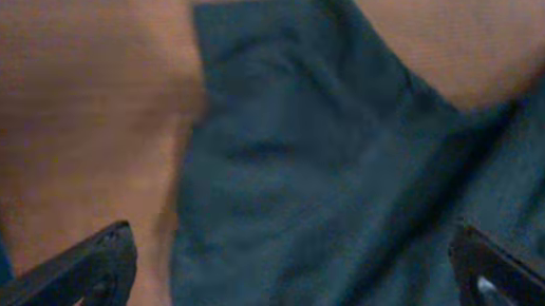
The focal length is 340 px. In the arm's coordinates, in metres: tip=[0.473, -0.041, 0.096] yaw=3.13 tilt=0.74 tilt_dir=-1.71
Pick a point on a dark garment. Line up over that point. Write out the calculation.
Dark garment: at (305, 169)
Where the gripper would land: (271, 226)
Error right in the image: about 0.020 m
Error up in the image: about 0.032 m
Image right, in the arm's axes = (cos(yaw), sin(yaw)) = (cos(3.13), sin(3.13)) = (-1.000, 0.012)
Image up, in the arm's axes = (-sin(yaw), cos(yaw)) = (-0.012, -1.000)
Move = error right * image right + error up * image up = 0.020 * (-1.000, 0.012) + 0.032 * (-0.012, -1.000) = (-0.020, -0.032) m
New position = tip + move = (0.473, -0.041) + (-0.020, -0.032) = (0.453, -0.073) m
Distance to move = sqrt((-0.020)^2 + (-0.032)^2) = 0.038 m
Already lined up (within 0.02 m)? 0.038 >= 0.02, so no
